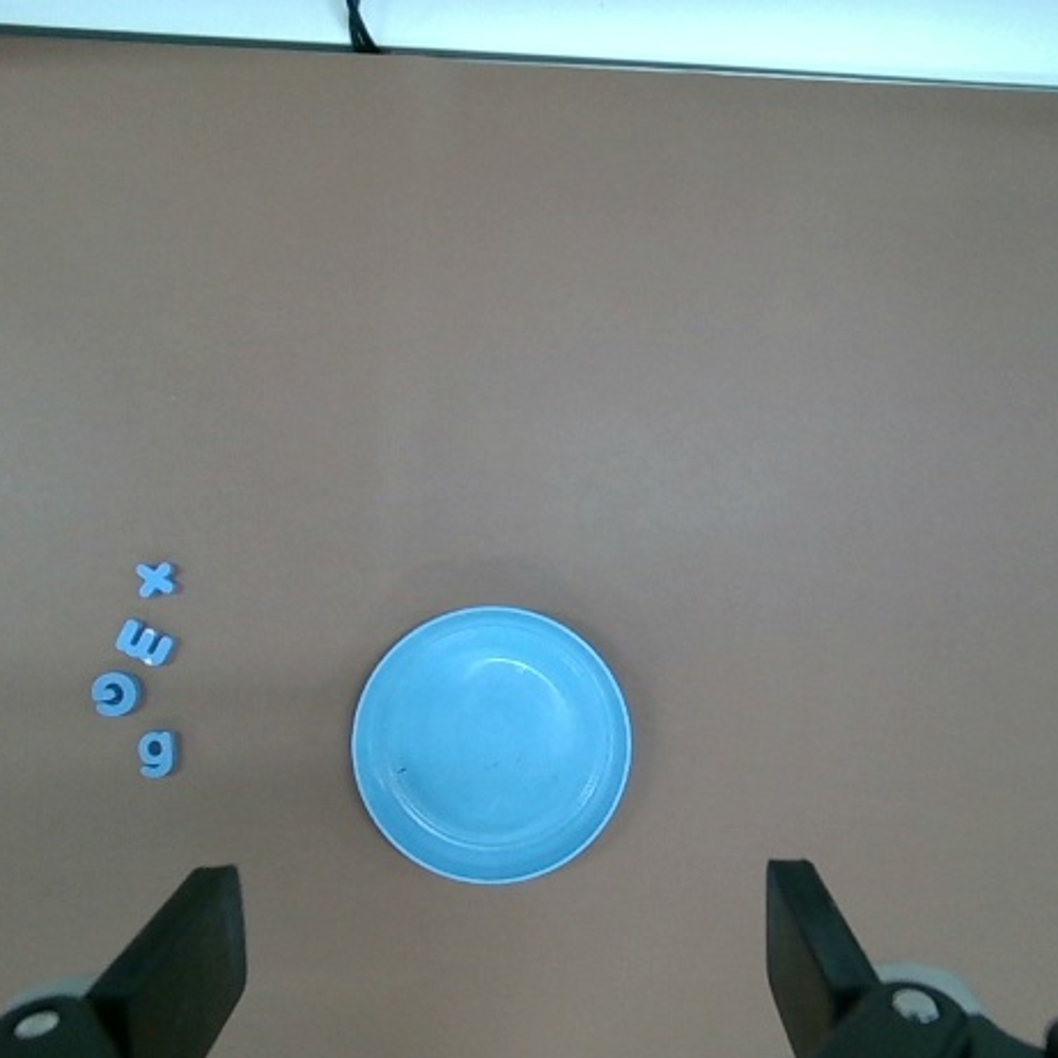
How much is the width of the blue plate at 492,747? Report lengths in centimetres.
19.9 cm
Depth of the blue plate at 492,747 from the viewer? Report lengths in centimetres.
65.0 cm
